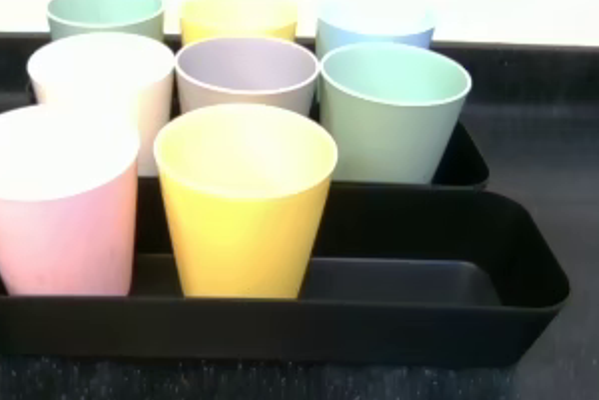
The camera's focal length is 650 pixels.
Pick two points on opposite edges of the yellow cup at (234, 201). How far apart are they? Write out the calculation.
Actual span: about 6.3 cm
Edges: (164, 201), (324, 201)
Apparent span = 324 - 164 = 160 px
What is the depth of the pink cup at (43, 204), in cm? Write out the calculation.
Actual span: about 8.1 cm
Edges: (40, 292), (47, 106)
Apparent span = sqrt((47 - 40)^2 + (292 - 106)^2) = 186 px
Distance = focal length * actual span / apparent span = 650 * 8.1 / 186 = 28.3 cm
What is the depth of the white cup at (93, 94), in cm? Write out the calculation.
Actual span: about 6.9 cm
Edges: (32, 82), (169, 111)
Apparent span = sqrt((169 - 32)^2 + (111 - 82)^2) = 140 px
Distance = focal length * actual span / apparent span = 650 * 6.9 / 140 = 32.0 cm
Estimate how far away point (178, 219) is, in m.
0.26
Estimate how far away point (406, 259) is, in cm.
33.6
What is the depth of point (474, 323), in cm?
25.9
